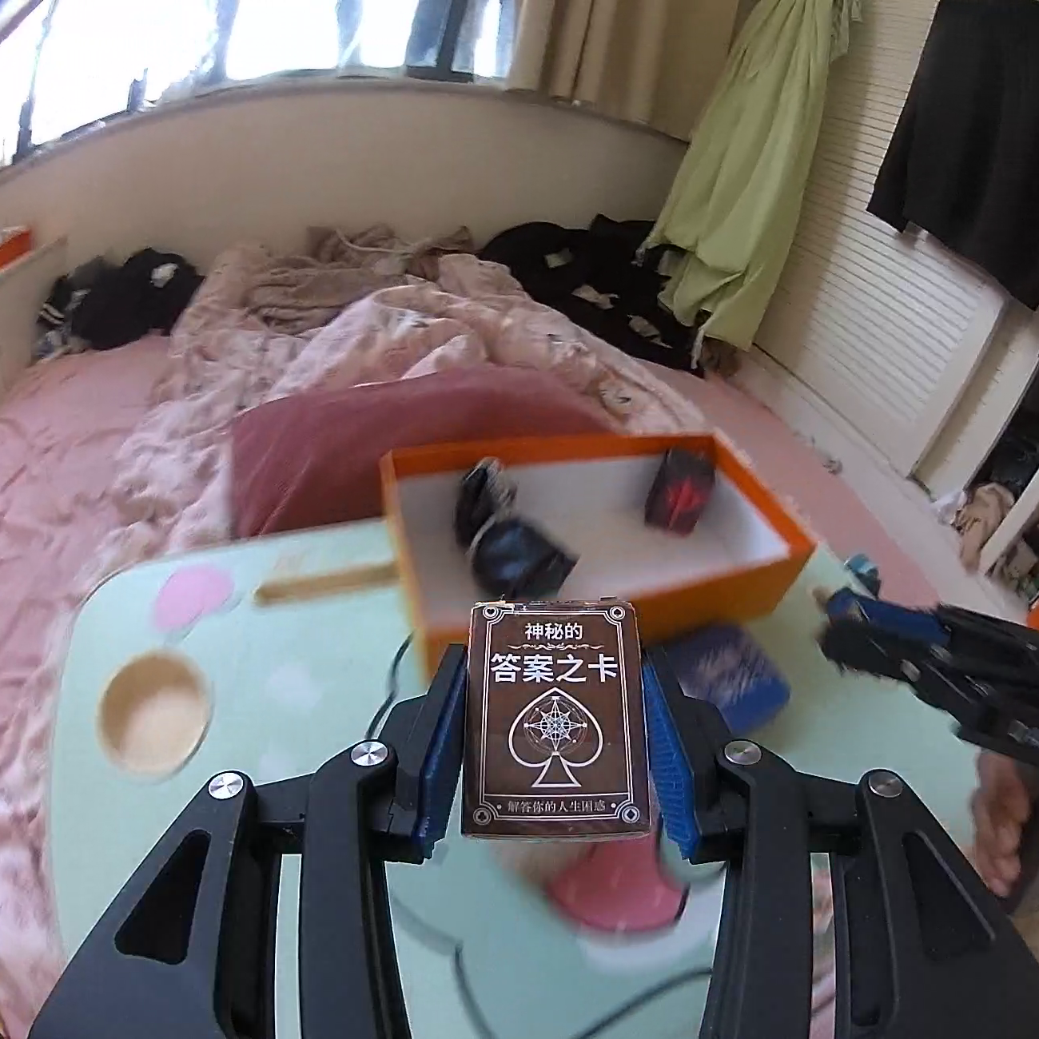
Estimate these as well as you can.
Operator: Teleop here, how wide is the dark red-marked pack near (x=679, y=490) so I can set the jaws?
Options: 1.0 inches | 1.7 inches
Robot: 1.7 inches
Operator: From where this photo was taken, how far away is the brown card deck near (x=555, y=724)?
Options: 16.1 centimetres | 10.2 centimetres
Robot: 10.2 centimetres
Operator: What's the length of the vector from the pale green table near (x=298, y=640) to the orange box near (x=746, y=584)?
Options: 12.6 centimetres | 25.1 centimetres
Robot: 25.1 centimetres
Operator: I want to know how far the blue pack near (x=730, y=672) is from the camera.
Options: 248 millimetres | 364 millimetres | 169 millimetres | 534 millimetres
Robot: 248 millimetres
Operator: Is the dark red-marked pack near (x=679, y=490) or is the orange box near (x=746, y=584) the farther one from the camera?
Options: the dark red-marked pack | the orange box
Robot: the dark red-marked pack
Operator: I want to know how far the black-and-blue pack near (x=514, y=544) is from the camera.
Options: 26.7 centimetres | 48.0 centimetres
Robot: 26.7 centimetres
